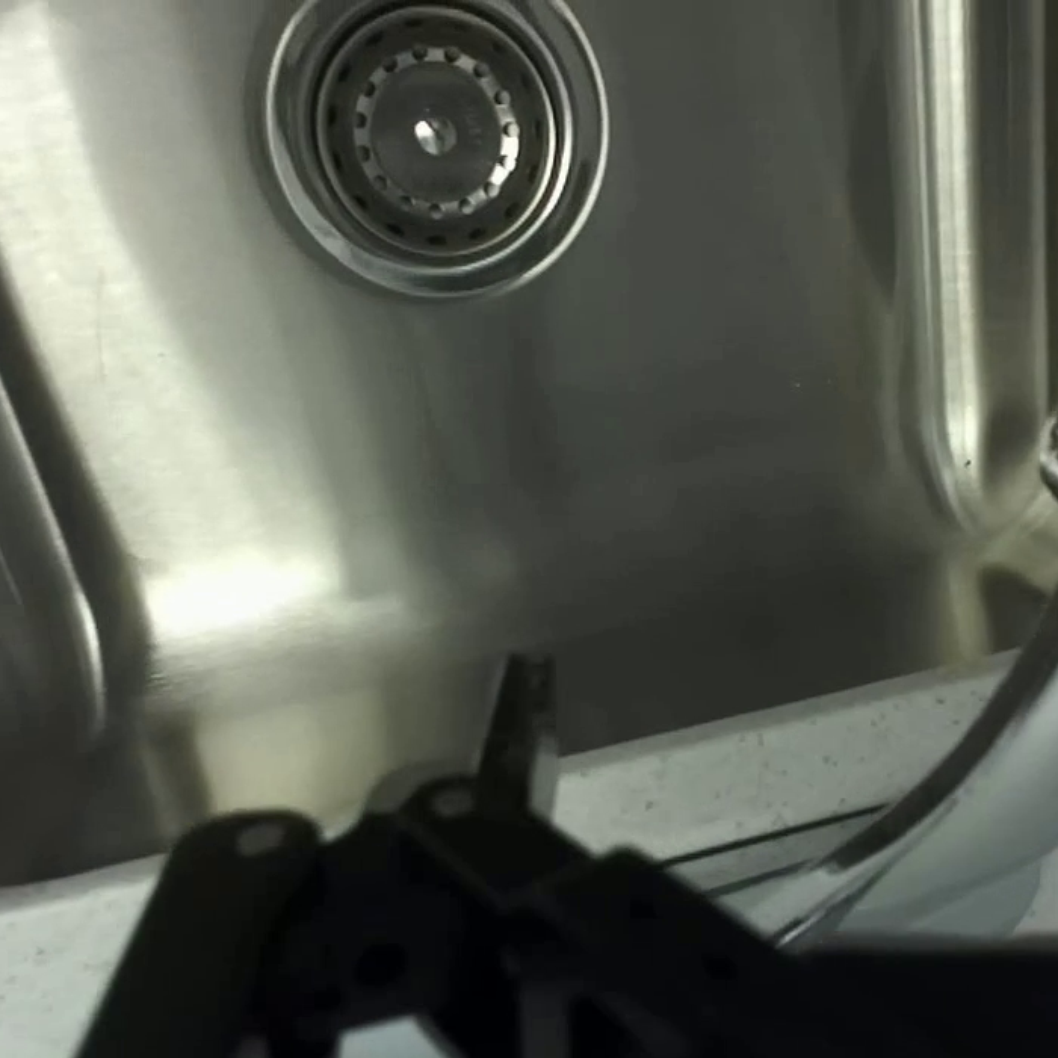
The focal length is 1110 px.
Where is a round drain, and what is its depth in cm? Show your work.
Pixel: (430, 103)
Endpoints: (266, 147), (605, 147)
Size in the image = 605 - 266 = 339 px
Real size ≈ 12.1 cm
Distance = focal length × real size / size in the image = 1110 × 12.1 / 339 = 39.6 cm
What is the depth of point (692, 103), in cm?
41.1
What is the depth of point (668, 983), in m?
0.083
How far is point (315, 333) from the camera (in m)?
0.407
